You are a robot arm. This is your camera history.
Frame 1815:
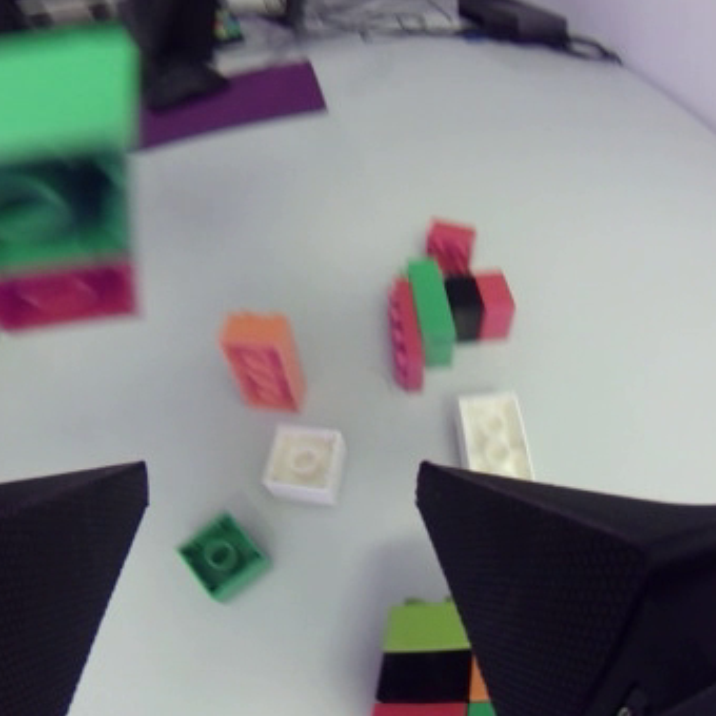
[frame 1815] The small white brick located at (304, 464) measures 3.7 cm across.
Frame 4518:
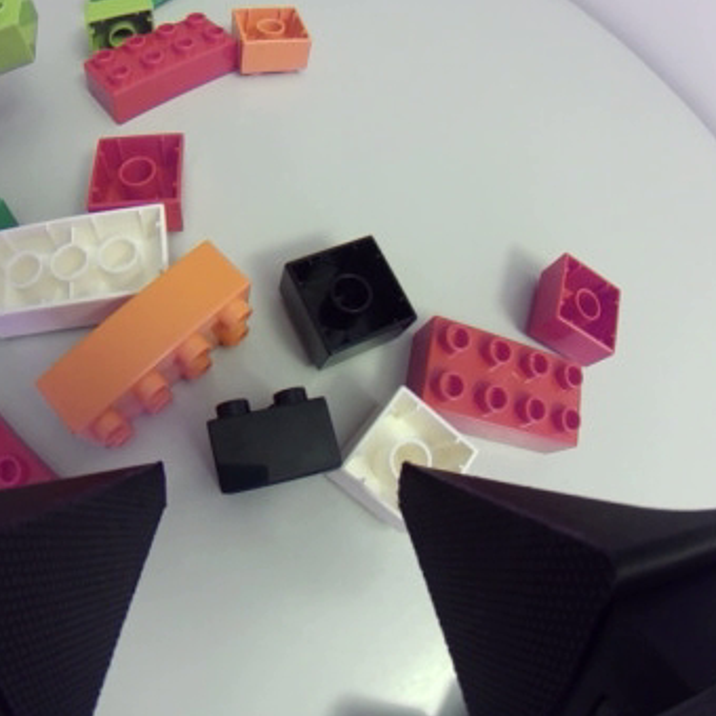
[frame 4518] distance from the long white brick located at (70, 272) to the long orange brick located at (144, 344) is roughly 4.1 cm
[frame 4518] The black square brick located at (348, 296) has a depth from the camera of 15.2 cm.
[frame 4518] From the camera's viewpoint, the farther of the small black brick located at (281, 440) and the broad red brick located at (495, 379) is the broad red brick.
